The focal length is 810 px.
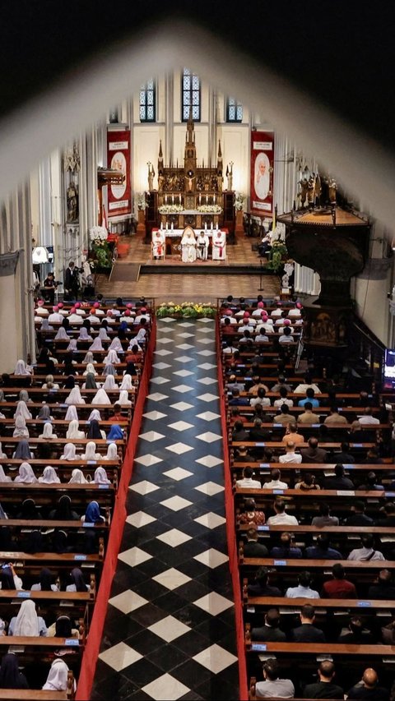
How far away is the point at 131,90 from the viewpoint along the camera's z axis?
131 centimetres

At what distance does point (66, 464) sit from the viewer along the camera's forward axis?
1178cm

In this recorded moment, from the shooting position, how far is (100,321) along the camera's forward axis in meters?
21.0

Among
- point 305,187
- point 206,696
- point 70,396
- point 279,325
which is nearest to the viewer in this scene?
point 206,696

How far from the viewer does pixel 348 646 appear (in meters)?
7.28

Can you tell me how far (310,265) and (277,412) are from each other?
3804mm

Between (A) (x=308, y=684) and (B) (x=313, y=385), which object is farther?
(B) (x=313, y=385)

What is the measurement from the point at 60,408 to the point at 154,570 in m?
4.79

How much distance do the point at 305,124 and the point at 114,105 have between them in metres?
0.45

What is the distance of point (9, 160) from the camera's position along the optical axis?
3.38 ft

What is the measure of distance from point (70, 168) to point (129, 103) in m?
12.0

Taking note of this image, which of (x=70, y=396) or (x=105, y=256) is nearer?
(x=70, y=396)

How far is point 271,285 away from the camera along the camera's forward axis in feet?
93.4

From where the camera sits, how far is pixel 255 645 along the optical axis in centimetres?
733

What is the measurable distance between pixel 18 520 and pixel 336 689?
479 centimetres

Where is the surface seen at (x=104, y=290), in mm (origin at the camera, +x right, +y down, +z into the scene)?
(-3187, -2050, 27516)

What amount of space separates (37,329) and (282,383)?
7311mm

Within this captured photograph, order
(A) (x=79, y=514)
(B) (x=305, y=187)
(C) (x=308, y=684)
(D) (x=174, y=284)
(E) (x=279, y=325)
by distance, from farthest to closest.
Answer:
(D) (x=174, y=284) > (E) (x=279, y=325) > (B) (x=305, y=187) > (A) (x=79, y=514) > (C) (x=308, y=684)

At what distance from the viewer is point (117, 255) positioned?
104 feet

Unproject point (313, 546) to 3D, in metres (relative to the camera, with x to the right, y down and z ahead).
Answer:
(1.40, 2.35, 9.69)

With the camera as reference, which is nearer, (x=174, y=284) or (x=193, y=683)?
(x=193, y=683)

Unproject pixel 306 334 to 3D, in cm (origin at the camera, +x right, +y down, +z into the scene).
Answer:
(238, -34, 1758)

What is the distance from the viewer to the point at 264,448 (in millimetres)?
12227
